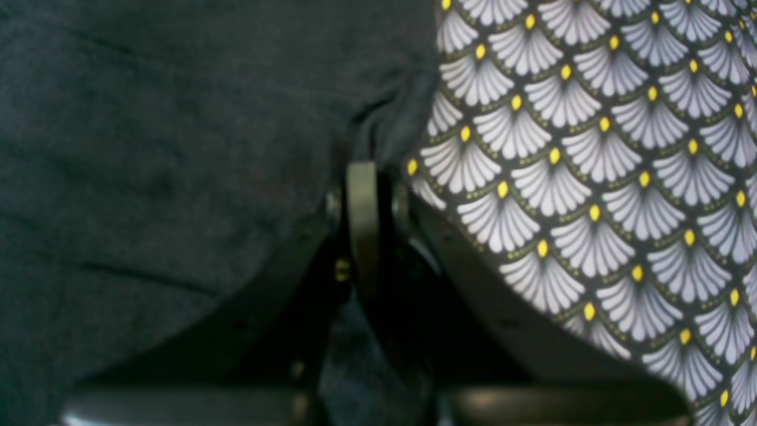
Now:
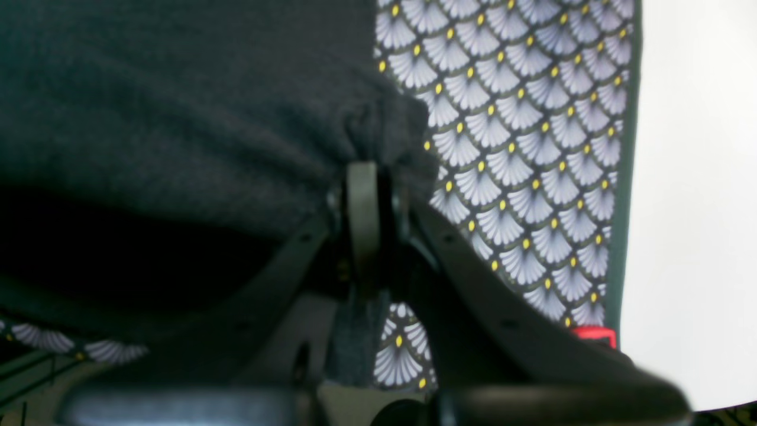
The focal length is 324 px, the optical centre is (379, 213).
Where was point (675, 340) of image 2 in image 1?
out of view
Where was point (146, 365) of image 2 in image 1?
on the gripper
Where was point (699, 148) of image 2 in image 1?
out of view
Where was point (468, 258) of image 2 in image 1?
on the gripper
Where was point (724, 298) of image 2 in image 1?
out of view
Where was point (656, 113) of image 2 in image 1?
out of view
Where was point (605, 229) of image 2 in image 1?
out of view
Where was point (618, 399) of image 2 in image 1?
on the gripper
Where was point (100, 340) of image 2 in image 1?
out of view
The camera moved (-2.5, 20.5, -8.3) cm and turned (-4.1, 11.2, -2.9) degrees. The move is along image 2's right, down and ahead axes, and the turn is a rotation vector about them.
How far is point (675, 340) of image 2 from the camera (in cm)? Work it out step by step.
Match in image 1: out of view, so can't triangulate
Depth ≈ 23.2 cm
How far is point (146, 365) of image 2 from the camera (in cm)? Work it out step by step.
Match in image 1: it moves with the camera, so can't triangulate
Depth ≈ 4.8 cm
